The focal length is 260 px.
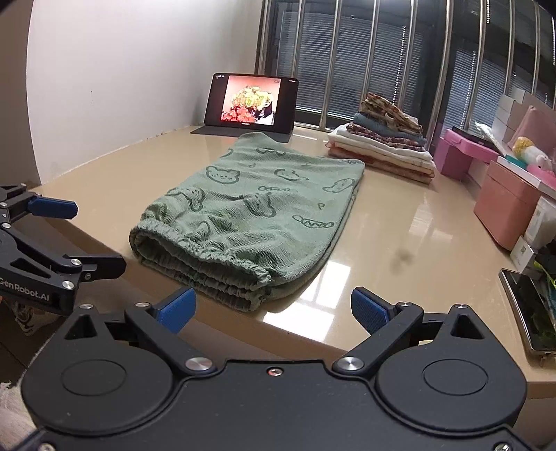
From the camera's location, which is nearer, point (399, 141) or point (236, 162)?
point (236, 162)

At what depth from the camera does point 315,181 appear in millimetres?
461

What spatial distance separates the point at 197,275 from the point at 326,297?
12.0 cm

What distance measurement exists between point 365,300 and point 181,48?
0.827m

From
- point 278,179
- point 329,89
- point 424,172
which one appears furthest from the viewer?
point 329,89

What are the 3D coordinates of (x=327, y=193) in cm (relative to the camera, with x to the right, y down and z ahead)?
(8.9, -5.4, 42.1)

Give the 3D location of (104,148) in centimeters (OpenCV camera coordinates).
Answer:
(-41.5, -19.1, 51.6)

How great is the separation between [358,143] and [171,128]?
55.1 cm

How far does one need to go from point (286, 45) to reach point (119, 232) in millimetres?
935

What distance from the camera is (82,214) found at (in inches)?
12.00

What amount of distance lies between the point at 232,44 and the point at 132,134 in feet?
1.831

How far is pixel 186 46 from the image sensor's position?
625 mm

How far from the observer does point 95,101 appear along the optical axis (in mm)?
436

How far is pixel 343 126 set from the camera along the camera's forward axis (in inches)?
24.57

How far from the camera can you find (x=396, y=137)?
57.0 cm

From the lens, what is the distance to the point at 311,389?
50 mm

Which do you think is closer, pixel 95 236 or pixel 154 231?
pixel 154 231

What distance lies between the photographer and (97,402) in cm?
3.6

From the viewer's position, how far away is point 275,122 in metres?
0.773

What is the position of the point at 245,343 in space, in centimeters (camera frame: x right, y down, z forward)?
(-2.6, 10.7, 21.9)

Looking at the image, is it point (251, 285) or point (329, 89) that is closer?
point (251, 285)

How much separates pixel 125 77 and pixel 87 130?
0.168 metres

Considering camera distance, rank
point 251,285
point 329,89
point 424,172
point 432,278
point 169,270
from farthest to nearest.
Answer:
point 329,89 > point 424,172 > point 432,278 > point 169,270 > point 251,285
